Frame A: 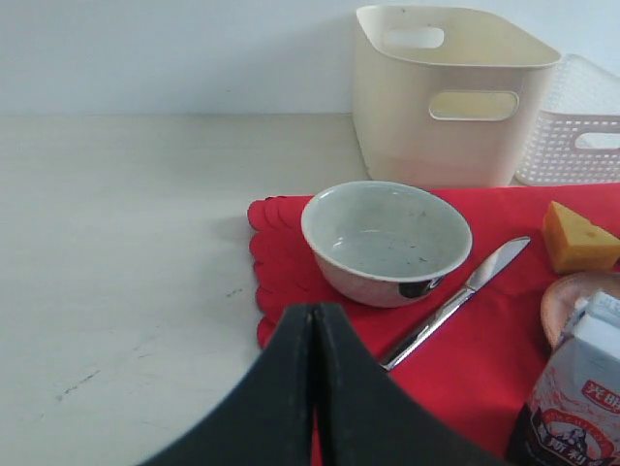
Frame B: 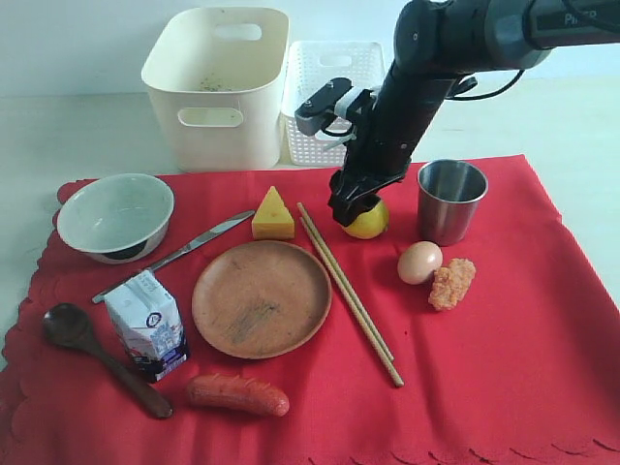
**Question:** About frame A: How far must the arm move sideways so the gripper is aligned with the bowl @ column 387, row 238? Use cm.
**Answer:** It comes to 6.5 centimeters right.

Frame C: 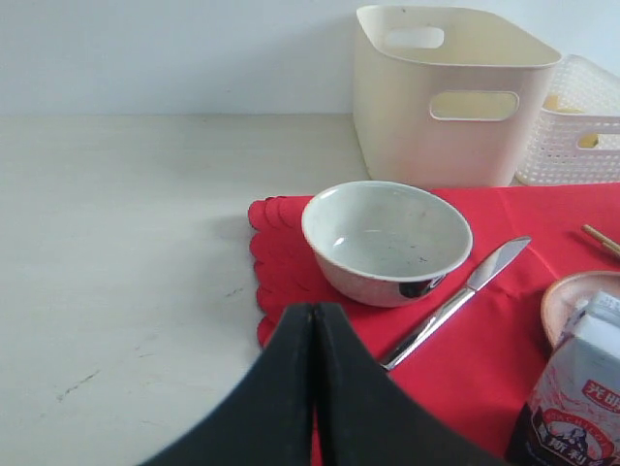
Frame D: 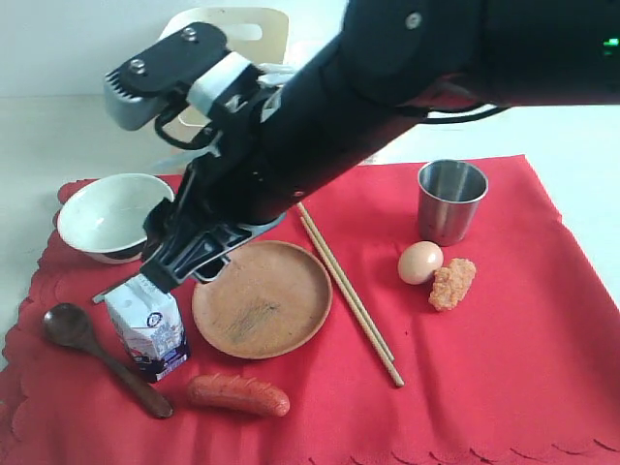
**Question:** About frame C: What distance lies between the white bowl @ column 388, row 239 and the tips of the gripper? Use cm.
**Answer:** 29.2 centimeters.

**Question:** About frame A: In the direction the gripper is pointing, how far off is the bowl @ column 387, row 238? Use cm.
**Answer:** Estimated 27.0 centimeters.

